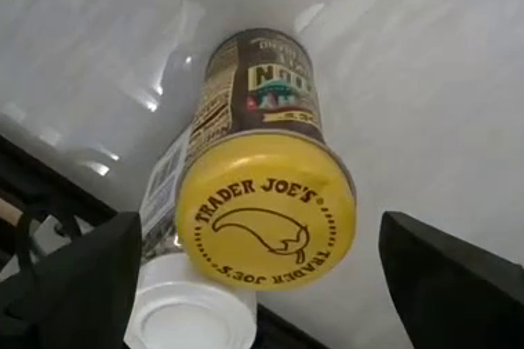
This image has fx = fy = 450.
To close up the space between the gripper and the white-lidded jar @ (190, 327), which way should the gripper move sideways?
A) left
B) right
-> A
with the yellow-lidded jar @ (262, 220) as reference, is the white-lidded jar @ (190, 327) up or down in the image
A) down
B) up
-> A
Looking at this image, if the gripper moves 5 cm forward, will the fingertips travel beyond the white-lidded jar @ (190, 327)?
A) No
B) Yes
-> B
